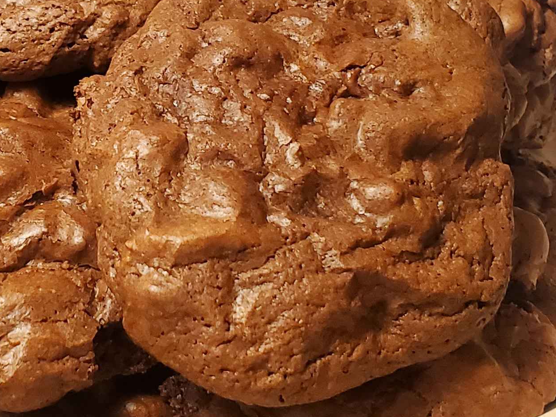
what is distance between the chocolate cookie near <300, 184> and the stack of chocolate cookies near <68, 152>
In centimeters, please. Straight line: 6.0 centimeters.
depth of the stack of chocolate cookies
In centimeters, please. Estimated at 41.7 centimeters.
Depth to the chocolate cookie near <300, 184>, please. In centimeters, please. I'd say 38.1 centimeters.
